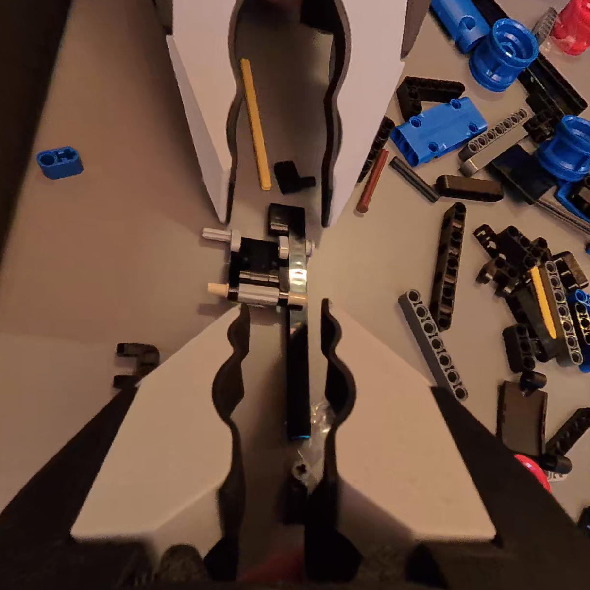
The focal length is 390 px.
<question>How much is the distance from pixel 534,459 to pixel 290,423? Use inches.</question>
<answer>4.6</answer>
<question>i need the depth for pixel 585,41
Use inches.</question>
<answer>11.4</answer>
<question>How far is pixel 233,466 from me, looking through this camera? Use inches.</question>
<answer>2.7</answer>
<question>Could you estimate how far pixel 290,423 is from the camera? Use inches.</question>
<answer>5.8</answer>
